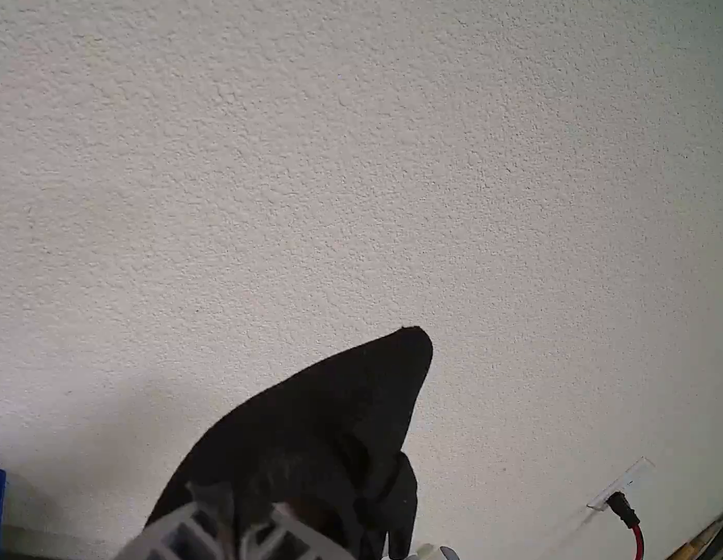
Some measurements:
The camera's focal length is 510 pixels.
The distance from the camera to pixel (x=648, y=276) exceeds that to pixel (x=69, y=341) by 228 millimetres.
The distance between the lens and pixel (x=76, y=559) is 381 millimetres.
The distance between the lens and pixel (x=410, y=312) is 397 millimetres.
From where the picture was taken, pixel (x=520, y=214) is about 394 millimetres away.
